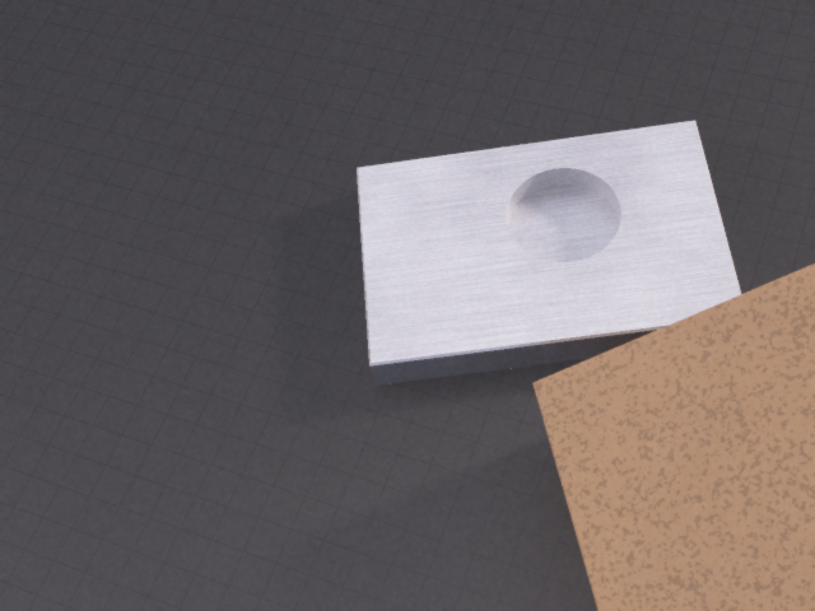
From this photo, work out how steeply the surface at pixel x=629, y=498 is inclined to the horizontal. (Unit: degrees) 22 degrees
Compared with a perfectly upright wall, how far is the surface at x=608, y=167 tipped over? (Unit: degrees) 90 degrees
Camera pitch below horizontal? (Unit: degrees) 59 degrees
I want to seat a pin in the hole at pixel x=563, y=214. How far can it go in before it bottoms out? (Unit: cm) 0.7 cm
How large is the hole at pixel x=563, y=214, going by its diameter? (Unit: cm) 2.7 cm
